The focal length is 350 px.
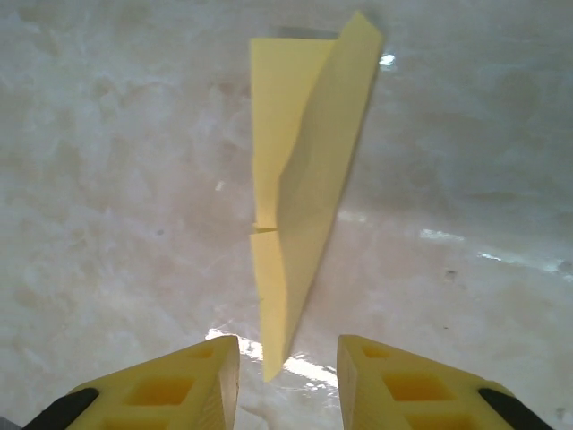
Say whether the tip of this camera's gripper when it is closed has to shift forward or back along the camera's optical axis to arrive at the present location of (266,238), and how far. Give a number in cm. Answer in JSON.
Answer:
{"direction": "forward", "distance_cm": 11.7}

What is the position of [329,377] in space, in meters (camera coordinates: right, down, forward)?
(0.025, 0.092, 0.202)

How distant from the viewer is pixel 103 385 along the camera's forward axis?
0.214ft

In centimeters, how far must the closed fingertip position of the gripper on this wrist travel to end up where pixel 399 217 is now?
12.1

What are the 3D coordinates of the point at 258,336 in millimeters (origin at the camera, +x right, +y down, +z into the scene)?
(-17, 71, 213)

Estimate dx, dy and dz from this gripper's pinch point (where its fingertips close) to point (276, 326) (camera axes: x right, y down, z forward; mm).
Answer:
(-7, 29, 116)

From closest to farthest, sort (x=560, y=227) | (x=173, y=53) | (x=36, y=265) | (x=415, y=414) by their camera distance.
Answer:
(x=415, y=414) → (x=560, y=227) → (x=173, y=53) → (x=36, y=265)

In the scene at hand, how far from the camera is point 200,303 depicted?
0.223 meters

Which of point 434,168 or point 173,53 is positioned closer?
point 434,168

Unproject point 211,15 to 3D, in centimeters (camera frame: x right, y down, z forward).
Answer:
(-4.7, -12.7, 21.9)

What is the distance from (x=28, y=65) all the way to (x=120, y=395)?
11.56 inches

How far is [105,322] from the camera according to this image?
0.798ft

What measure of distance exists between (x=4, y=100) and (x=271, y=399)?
29.2cm

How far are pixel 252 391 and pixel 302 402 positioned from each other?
0.102ft

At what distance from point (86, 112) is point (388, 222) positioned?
0.217m

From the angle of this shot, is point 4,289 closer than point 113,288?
No

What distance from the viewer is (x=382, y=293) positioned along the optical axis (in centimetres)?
19.4

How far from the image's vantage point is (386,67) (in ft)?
0.630

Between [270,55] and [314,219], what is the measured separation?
102mm

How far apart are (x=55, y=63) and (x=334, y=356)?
10.94 inches

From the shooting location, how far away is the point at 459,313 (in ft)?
0.603

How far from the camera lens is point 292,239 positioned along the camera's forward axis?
205 millimetres

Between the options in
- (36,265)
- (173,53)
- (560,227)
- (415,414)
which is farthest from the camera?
(36,265)

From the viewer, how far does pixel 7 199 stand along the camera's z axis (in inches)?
10.47

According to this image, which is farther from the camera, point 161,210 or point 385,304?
point 161,210

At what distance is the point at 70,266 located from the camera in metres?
0.251

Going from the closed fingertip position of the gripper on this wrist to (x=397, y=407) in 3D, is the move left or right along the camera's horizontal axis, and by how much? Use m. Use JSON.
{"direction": "right", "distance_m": 0.018}
